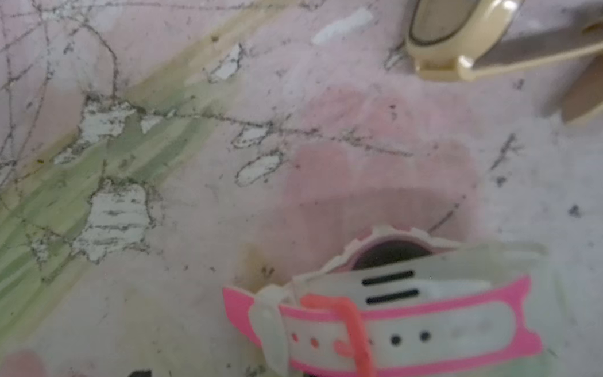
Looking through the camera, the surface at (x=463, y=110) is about 4.7 inches away.
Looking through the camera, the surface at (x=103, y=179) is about 4.5 inches away.
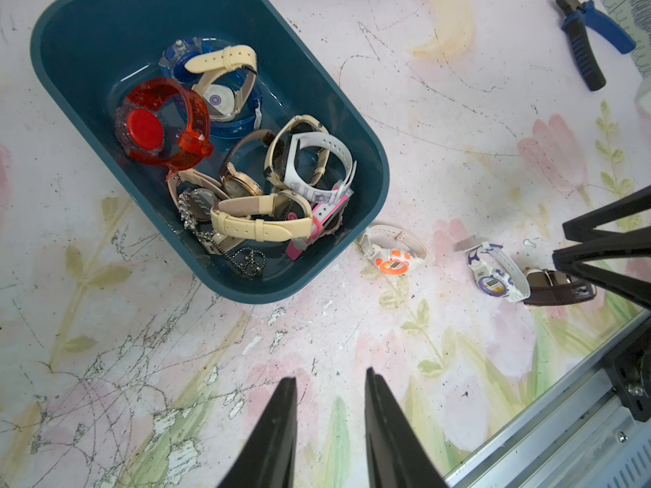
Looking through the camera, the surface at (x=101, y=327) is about 8.4 inches away.
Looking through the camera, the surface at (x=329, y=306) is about 10.0 inches away.
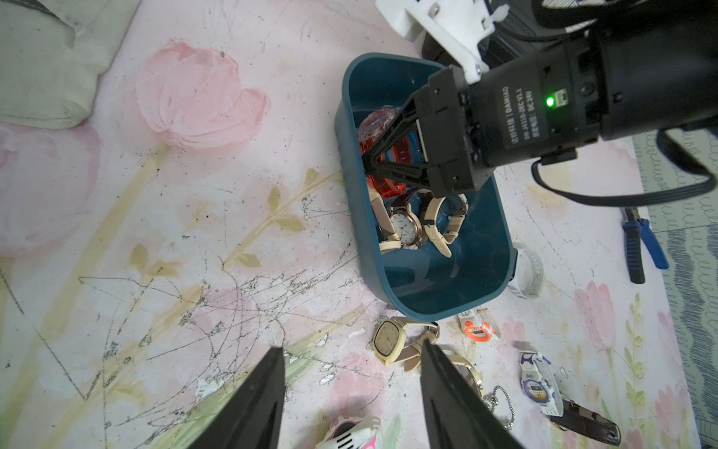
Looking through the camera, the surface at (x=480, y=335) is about 11.4 inches away.
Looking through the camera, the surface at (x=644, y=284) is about 18.9 inches away.
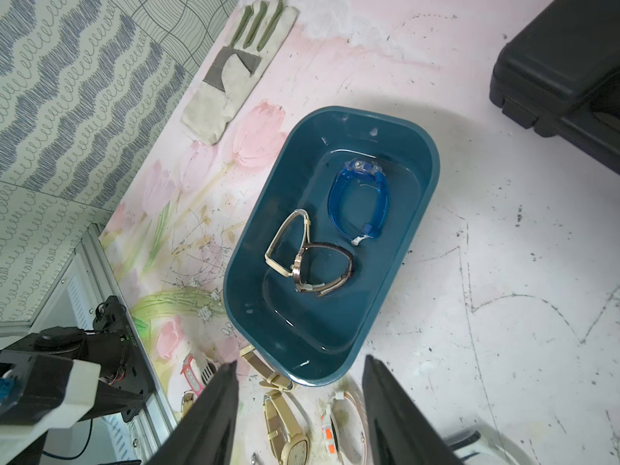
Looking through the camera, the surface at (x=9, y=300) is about 21.7 inches away.
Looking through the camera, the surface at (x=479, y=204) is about 10.2 inches away.
